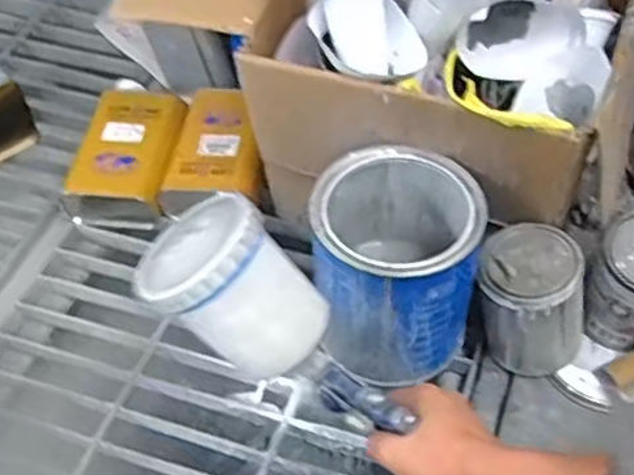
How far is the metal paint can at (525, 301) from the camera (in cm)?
85.2
